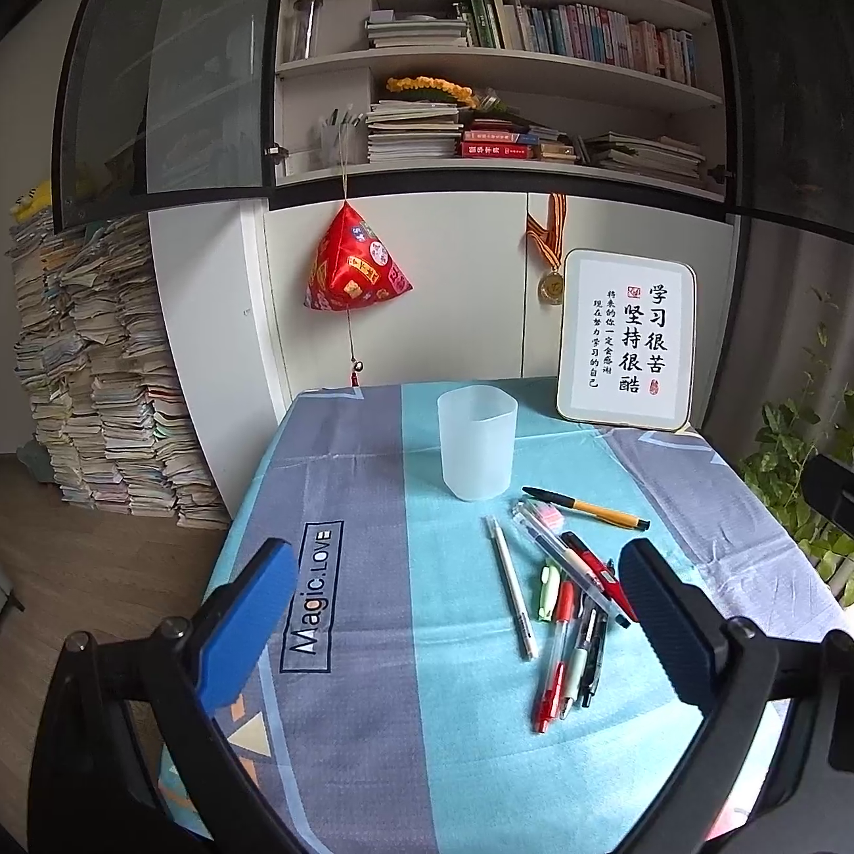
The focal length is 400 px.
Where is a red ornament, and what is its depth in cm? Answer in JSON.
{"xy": [353, 271], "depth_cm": 60.2}
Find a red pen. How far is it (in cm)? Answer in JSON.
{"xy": [546, 707], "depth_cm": 21.3}
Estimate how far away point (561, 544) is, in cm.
33.9
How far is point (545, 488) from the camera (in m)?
0.420
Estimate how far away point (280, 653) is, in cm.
24.5
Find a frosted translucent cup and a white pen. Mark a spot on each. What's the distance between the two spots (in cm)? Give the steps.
Frosted translucent cup: at (466, 458), depth ≈ 37.8 cm
White pen: at (525, 630), depth ≈ 26.9 cm
Offset across the image ≈ 12.9 cm
Depth offset = 37.8 − 26.9 = 10.9 cm
Straight-line distance = √(offset across the image² + depth offset²) = √(12.9² + 10.9²) = 16.9 cm
